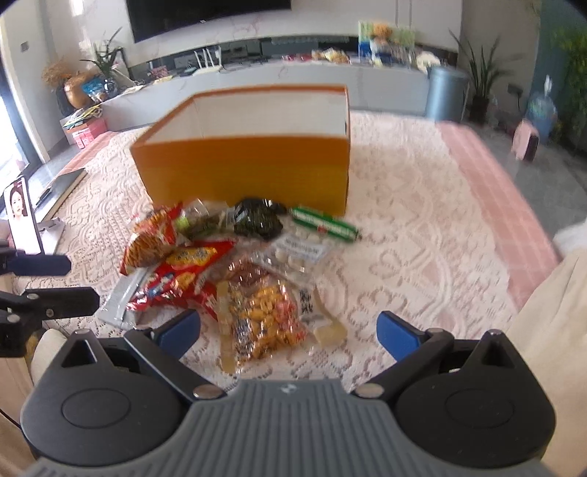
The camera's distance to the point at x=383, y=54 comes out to 53.1 in.
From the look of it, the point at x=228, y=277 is 11.6 in from the camera.
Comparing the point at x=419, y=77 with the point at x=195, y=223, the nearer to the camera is the point at x=195, y=223.
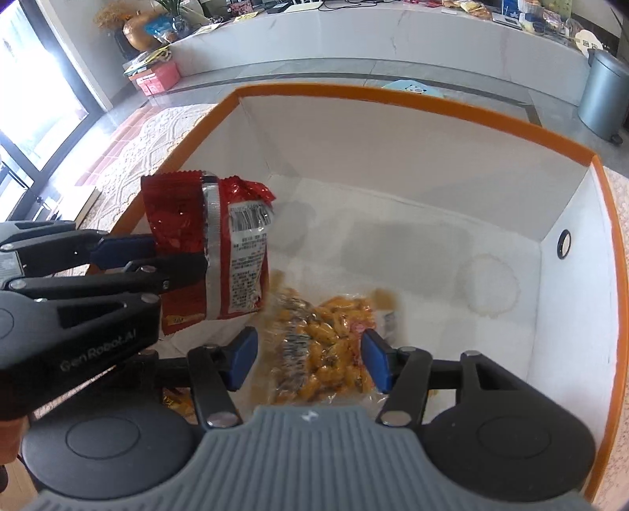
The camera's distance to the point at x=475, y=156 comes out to 6.8 in.
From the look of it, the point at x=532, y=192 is 6.6 in from the camera.
